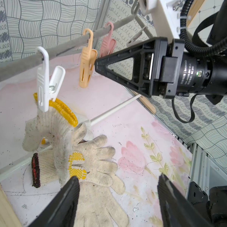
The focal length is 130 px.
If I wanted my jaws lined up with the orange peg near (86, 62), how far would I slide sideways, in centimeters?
Laterally, the orange peg near (86, 62) lies away from the gripper tips by 4.3 centimeters left.
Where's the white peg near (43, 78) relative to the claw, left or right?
Compared with the jaws, the white peg near (43, 78) is off to the left.
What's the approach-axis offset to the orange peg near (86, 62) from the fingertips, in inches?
Measured along the approach axis, the fingertips are short of the orange peg near (86, 62) by 4.7 inches.
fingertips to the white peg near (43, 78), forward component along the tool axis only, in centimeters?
The approach-axis offset between the TCP and the white peg near (43, 78) is 7.1 centimeters.
